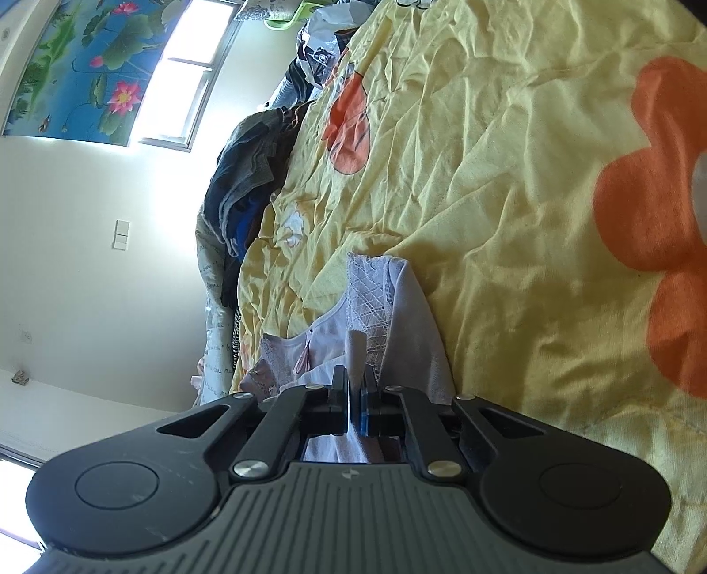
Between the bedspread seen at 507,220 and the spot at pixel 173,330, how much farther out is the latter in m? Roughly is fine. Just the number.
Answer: 1.7
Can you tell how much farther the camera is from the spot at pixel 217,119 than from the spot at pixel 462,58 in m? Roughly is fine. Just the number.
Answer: 1.4
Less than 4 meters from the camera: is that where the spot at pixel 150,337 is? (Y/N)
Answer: Y
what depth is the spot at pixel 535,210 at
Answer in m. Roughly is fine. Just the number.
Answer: 0.1
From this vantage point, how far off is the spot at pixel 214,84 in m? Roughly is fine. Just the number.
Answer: 1.5
